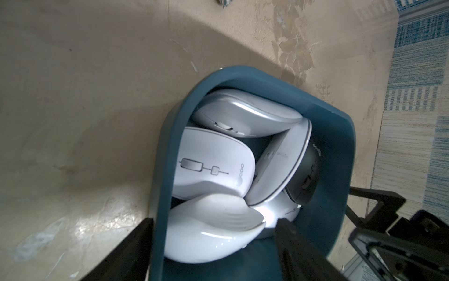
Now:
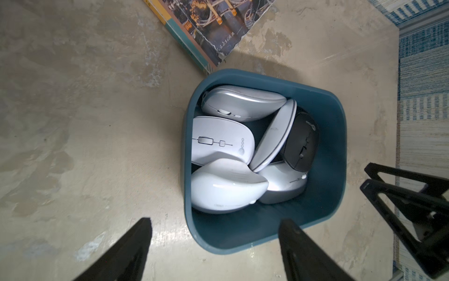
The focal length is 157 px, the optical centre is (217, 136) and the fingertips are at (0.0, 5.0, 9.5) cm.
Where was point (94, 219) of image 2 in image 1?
[45, 198]
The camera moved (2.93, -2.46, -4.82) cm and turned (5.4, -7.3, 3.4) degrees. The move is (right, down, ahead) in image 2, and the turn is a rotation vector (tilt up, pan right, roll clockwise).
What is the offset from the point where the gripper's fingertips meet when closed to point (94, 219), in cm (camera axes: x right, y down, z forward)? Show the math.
Match in image 1: (45, 198)
Lens distortion: small
Corrected for the turn = (45, 198) rotated by (-5.4, 7.3, -3.4) degrees = (82, 216)
Disparity in x = 82 − 94 = -12 px
Pixels from centre = 82 − 217 = -135 px
Depth = (focal length × move right − pixels from centre × move ahead) ÷ disparity = (157 × 2.93 − (-135) × (-4.82)) ÷ (-12) = (460.01 − 650.7) ÷ (-12) = -190.69 ÷ (-12) = 15.9 cm
Right of the camera ≈ -12.4 cm
Down from the camera ≈ 7.9 cm
Offset = (right, down, depth) − fingertips = (-12.4, 7.9, 15.9) − (0.0, 5.0, 9.5) = (-12.4, 2.9, 6.4) cm
If I closed now, would that point be between the fingertips? no
